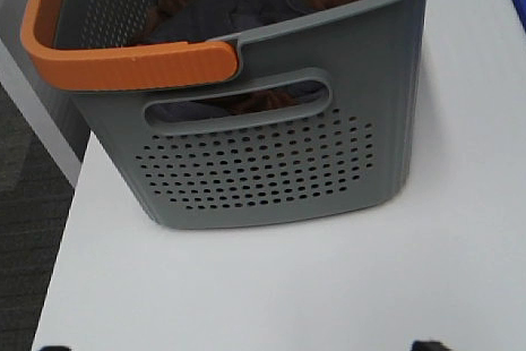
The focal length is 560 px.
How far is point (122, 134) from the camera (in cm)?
38.5
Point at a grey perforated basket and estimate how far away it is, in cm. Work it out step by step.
Position in the image: (329, 154)
Edge pixels: (120, 171), (415, 88)
Span in pixels = √((415 - 120)² + (171 - 88)²) = 306 px
Actual span ≈ 21.9 cm
Depth = focal length · actual span / span in pixels = 560 · 21.9 / 306 = 40.1 cm
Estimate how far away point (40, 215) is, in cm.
154.9
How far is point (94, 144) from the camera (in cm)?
57.9
